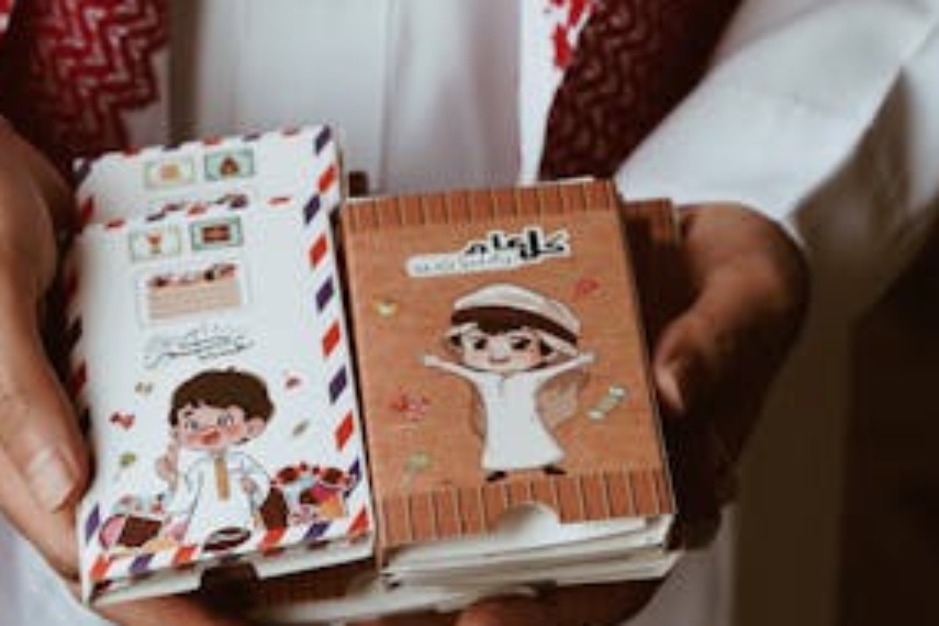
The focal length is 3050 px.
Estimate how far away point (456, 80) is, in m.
0.910
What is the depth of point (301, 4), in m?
0.897
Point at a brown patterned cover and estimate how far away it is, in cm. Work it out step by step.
Position in the image: (449, 403)
Edges: (443, 196), (565, 518)
Apparent size = √((565 - 443)² + (518 - 196)²) = 344 px
Physical size ≈ 8.8 cm
Depth = focal length × physical size / apparent size = 3050 × 8.8 / 344 = 78.0 cm
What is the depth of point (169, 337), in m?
0.796
